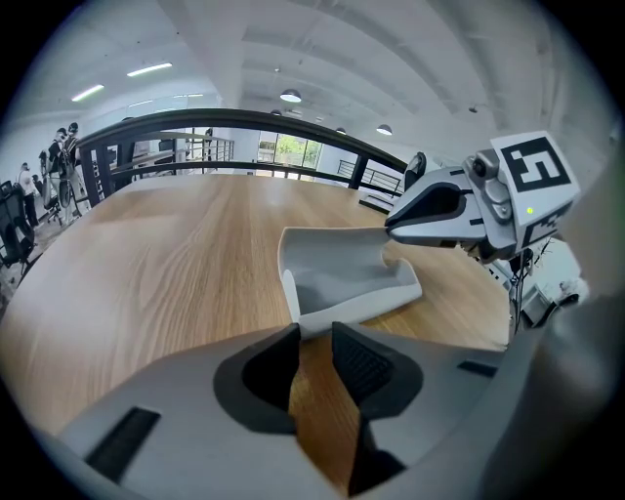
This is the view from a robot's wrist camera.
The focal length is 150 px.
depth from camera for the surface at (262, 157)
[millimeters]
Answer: 5196 mm
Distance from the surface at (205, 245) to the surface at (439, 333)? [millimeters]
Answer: 307 mm
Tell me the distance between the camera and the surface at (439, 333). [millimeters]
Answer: 127 mm
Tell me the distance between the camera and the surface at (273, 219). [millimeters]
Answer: 260 mm
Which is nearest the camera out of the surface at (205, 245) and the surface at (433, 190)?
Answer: the surface at (433, 190)
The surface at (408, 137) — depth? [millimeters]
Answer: 3756 mm
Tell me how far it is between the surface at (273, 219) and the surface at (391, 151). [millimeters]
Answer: 6214 mm
